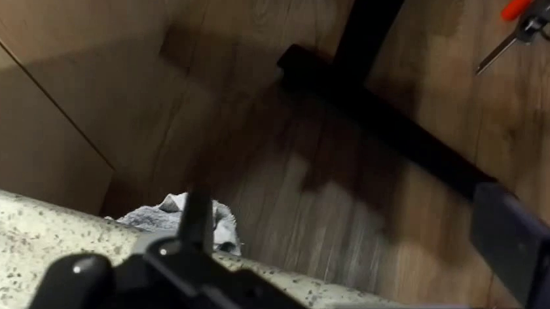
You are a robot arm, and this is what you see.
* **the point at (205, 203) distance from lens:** 0.14 m.
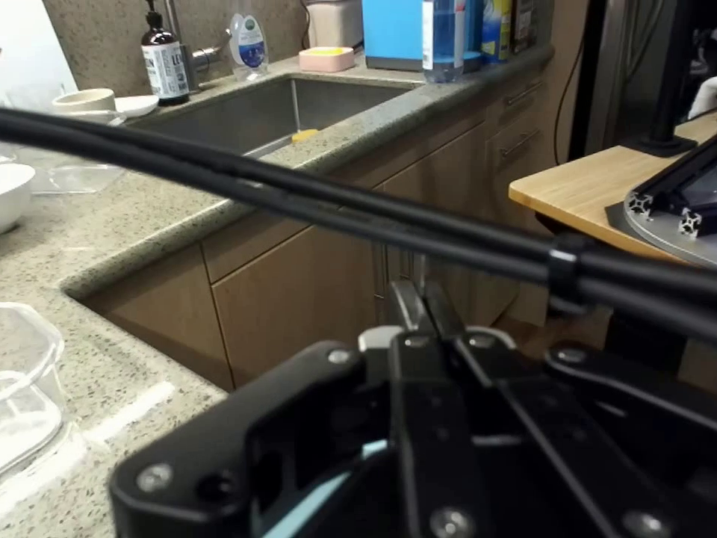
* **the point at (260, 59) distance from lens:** 1.30 m.
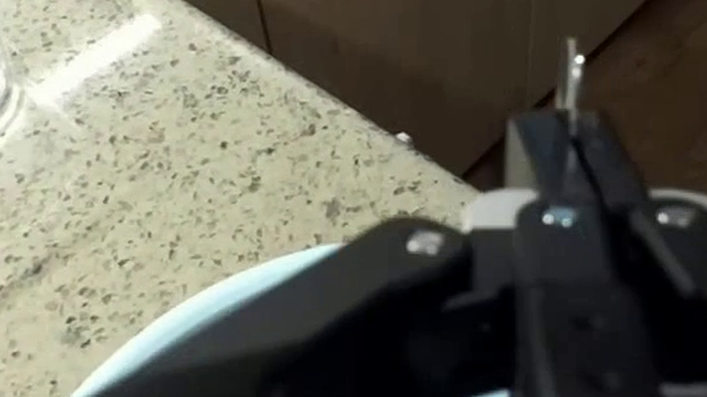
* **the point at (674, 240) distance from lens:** 0.12 m.
